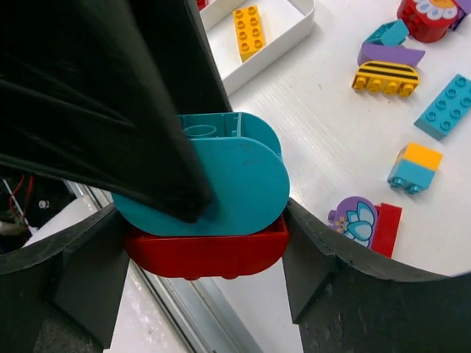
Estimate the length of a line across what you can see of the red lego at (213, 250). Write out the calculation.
True size ≈ 6.0 cm
Edge pixels: (130, 257), (286, 244)
Size in the image = √((286 − 130)² + (257 − 244)²) = 157 px
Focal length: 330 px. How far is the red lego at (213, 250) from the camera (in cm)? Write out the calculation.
Depth = focal length × true size / size in the image = 330 × 6.0 / 157 = 12.6 cm
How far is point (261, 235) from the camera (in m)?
0.120
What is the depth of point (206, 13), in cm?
41.1
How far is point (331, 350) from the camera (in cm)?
7.9
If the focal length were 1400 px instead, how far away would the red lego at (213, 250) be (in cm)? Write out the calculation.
Depth = focal length × true size / size in the image = 1400 × 6.0 / 157 = 53.5 cm
